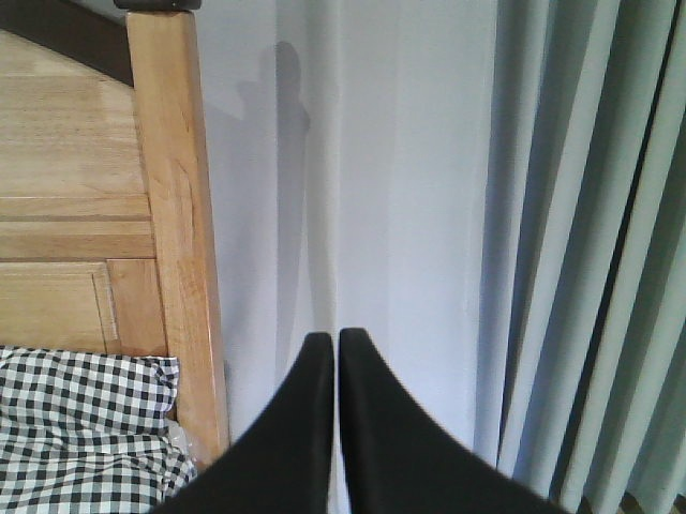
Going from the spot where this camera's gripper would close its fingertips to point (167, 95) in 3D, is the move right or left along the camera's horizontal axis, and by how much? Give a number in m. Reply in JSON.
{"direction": "left", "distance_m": 0.185}

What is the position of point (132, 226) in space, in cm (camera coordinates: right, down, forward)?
(-24.9, -0.9, 66.7)

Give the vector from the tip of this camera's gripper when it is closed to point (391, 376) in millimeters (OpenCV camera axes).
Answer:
(10, -5, -27)

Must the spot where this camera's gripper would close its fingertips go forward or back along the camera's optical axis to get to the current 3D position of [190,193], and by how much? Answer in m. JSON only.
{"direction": "forward", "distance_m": 0.523}

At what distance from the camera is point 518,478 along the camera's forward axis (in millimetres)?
1148

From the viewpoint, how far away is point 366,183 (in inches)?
29.75

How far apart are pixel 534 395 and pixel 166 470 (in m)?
0.71

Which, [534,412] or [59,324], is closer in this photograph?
[59,324]

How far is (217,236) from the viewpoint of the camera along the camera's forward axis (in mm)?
806

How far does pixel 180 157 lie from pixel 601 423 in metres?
0.99

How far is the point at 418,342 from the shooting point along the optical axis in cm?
83.2

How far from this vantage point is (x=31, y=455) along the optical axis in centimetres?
61.7

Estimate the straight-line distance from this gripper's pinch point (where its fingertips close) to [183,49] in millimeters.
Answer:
547

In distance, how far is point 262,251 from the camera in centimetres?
81.8

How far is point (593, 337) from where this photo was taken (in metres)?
0.97

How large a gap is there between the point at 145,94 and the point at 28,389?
1.310ft

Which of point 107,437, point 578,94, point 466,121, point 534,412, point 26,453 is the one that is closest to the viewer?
point 26,453

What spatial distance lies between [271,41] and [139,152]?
23.7 cm

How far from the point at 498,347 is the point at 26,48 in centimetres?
83.7

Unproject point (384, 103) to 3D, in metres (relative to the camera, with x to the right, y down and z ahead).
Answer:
(0.074, -0.182, 0.740)

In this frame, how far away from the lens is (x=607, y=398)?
99.7 centimetres

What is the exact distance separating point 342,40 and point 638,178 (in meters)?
0.52

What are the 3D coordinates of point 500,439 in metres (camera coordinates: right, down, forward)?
(0.332, 0.406, 1.053)

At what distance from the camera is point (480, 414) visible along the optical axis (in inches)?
39.73

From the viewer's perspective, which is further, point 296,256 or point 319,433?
point 296,256

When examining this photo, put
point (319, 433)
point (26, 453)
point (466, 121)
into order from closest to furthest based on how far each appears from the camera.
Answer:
1. point (319, 433)
2. point (26, 453)
3. point (466, 121)

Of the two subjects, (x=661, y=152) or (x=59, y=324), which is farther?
(x=661, y=152)
